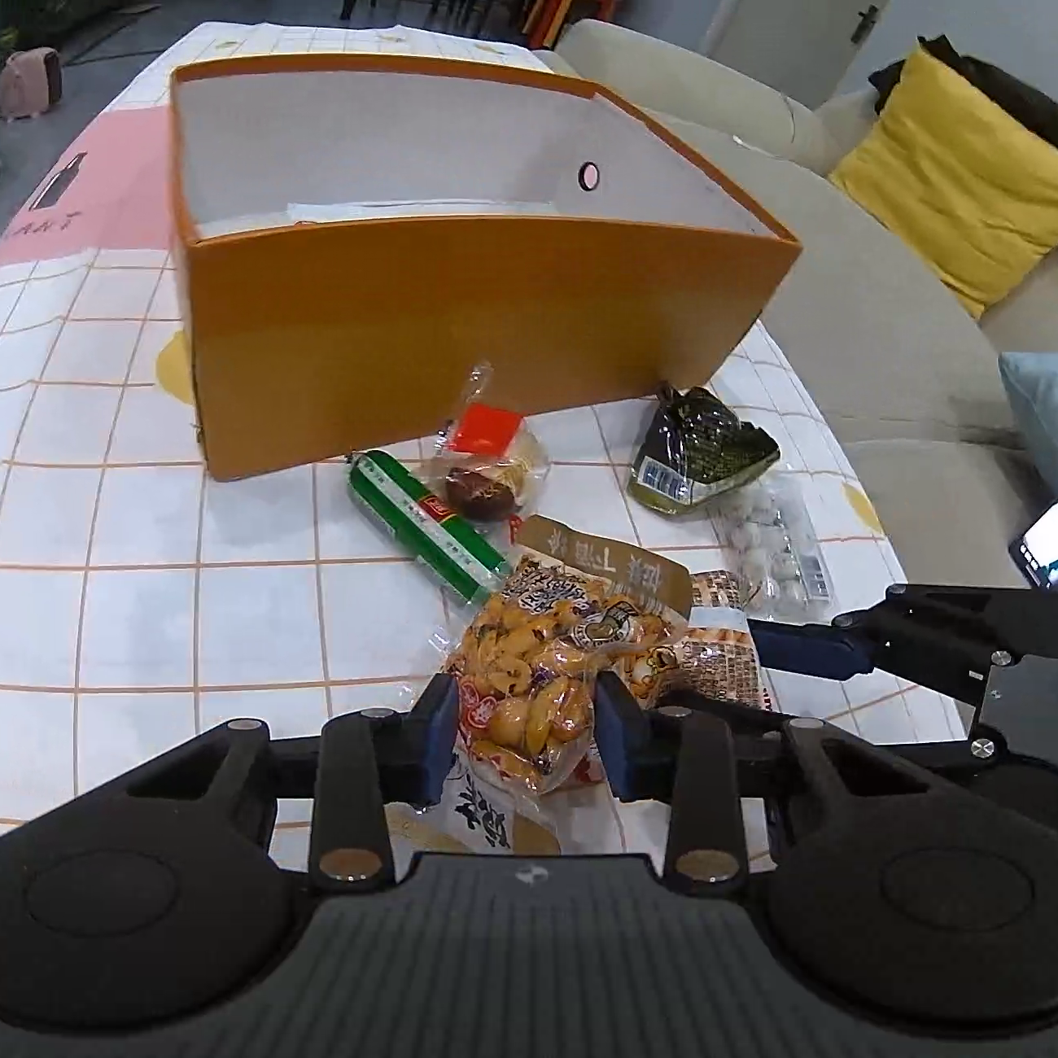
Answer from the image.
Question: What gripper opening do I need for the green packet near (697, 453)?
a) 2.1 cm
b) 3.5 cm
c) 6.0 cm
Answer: c

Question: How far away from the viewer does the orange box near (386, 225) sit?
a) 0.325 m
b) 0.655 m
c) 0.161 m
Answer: c

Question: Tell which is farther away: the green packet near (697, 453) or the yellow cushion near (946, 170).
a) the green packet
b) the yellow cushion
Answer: b

